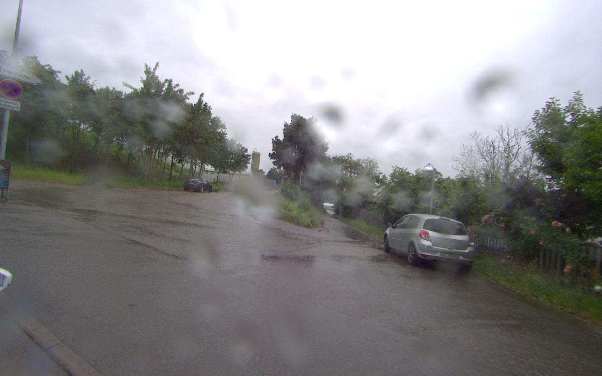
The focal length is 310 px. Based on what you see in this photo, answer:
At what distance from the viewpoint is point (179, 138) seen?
125 ft

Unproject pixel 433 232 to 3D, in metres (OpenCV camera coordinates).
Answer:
(3.62, 0.97, 8.55)

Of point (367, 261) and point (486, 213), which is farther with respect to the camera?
point (486, 213)

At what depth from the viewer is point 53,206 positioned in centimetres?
1086

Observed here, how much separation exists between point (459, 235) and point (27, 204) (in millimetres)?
13677

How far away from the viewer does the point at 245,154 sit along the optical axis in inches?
2343

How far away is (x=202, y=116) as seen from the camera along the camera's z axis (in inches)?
1464

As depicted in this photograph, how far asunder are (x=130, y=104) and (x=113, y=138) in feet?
10.1

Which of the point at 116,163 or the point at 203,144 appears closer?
the point at 203,144

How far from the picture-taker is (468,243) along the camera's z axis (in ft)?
27.8

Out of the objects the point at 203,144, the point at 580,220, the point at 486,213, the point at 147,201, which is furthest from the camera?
the point at 203,144

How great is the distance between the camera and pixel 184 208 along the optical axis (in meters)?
14.9

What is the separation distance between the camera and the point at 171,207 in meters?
14.7

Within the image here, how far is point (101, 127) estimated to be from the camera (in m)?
25.9

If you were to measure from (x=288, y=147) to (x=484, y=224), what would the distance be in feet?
92.4

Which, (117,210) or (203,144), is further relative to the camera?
(203,144)

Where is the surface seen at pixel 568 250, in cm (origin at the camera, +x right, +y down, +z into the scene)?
(607, 119, 706)

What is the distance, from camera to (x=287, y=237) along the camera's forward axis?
11285 millimetres

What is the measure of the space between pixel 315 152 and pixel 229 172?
37.8 meters

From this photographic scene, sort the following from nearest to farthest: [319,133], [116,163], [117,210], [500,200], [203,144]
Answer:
1. [500,200]
2. [117,210]
3. [203,144]
4. [319,133]
5. [116,163]

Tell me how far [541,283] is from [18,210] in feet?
44.8

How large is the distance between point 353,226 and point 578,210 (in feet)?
62.3

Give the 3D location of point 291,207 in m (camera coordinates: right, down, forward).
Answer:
(-0.69, 0.67, 19.75)
